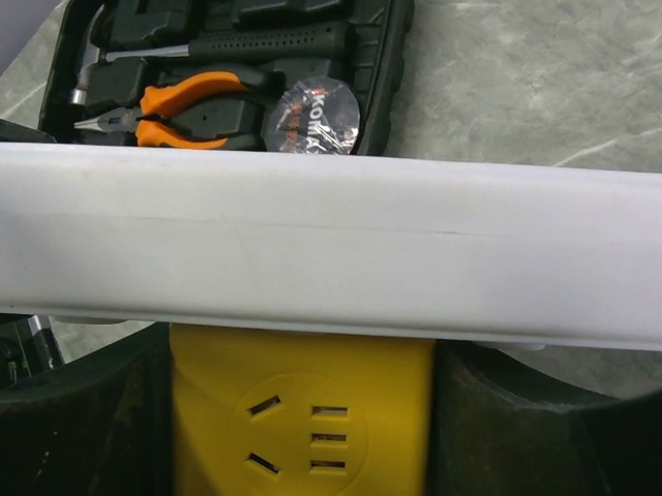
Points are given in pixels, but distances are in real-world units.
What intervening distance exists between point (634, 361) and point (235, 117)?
224 millimetres

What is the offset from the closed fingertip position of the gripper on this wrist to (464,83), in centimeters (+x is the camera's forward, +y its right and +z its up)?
(7.3, 7.3, 10.0)

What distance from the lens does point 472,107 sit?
0.717 feet

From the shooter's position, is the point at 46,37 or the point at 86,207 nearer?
the point at 86,207

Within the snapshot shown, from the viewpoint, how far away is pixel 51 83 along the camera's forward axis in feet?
1.023

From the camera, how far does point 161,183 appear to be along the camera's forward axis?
0.072m

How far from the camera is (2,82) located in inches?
15.69

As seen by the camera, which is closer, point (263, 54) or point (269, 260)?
point (269, 260)

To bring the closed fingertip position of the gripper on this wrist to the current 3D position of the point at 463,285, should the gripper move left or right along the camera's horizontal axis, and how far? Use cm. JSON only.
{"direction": "right", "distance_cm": 2.8}

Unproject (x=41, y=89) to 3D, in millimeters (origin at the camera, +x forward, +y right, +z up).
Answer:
(372, -243, 133)

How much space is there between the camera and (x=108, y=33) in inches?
12.27

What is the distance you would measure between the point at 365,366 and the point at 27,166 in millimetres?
69

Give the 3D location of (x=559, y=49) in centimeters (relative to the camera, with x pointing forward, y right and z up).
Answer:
(20.6, 10.5, 9.2)

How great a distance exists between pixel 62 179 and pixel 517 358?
18.4cm

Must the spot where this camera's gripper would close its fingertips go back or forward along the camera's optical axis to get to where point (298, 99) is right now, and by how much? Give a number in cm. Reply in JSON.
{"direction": "forward", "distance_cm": 7.7}

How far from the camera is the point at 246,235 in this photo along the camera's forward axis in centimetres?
7.3

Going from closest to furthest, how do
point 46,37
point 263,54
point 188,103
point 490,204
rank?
point 490,204 → point 263,54 → point 188,103 → point 46,37

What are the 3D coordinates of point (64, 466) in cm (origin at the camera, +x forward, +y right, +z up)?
(6.1, -3.6, -3.0)

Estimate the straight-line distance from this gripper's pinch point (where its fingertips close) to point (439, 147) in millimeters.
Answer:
117

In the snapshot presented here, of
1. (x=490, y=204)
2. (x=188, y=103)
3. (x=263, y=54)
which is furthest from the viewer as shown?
(x=188, y=103)

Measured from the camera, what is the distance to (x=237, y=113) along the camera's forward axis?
0.252 meters

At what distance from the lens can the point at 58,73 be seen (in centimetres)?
31.4

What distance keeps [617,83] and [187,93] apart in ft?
0.727

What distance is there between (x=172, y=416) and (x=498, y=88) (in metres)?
0.200

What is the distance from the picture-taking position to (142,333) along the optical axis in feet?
0.343

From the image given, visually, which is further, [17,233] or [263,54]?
[263,54]
